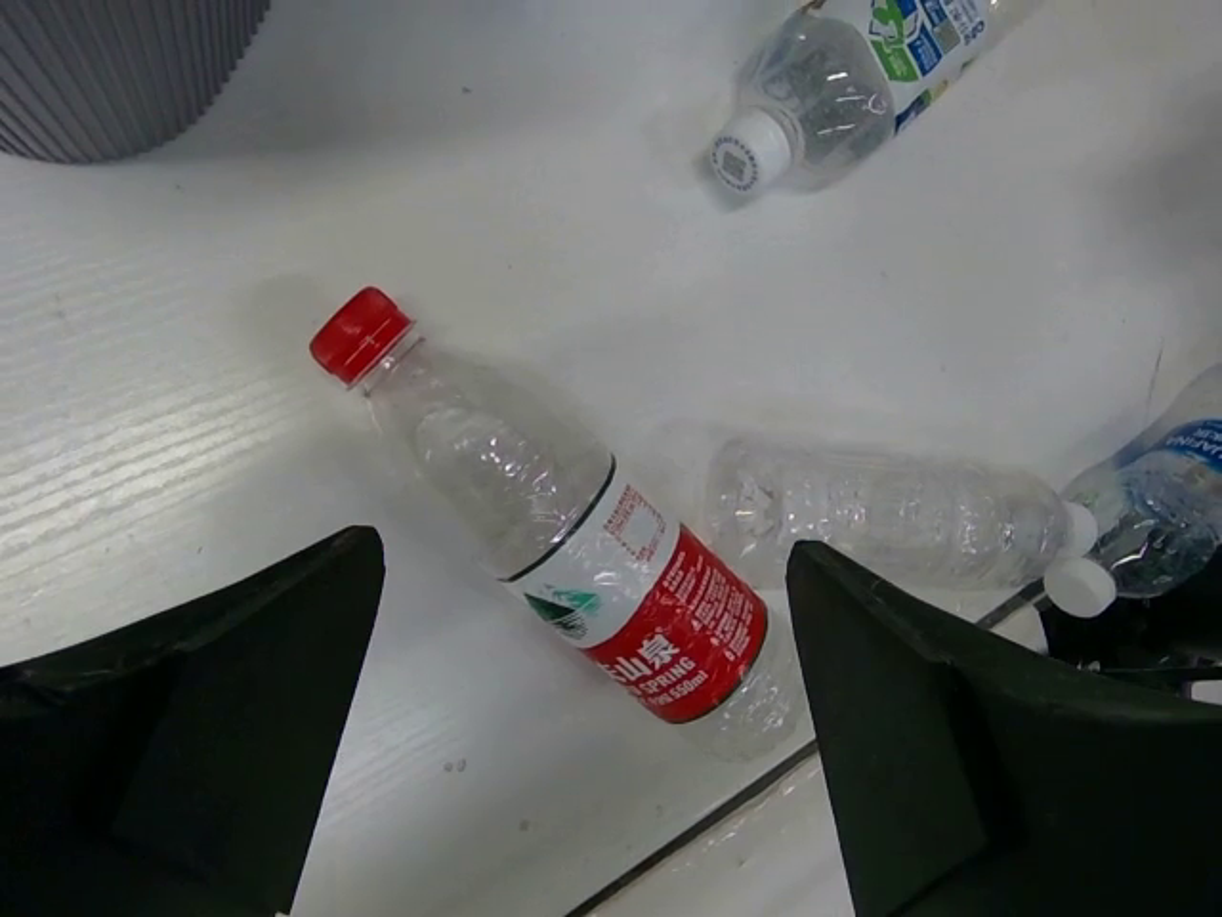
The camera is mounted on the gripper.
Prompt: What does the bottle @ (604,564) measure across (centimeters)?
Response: About 5.7 cm.

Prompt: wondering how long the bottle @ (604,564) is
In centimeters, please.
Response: About 22.3 cm.

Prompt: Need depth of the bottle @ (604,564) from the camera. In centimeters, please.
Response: About 25.0 cm.

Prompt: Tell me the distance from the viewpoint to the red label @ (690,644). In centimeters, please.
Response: About 26.3 cm.

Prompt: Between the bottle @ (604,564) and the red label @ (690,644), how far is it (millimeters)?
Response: About 44 mm.

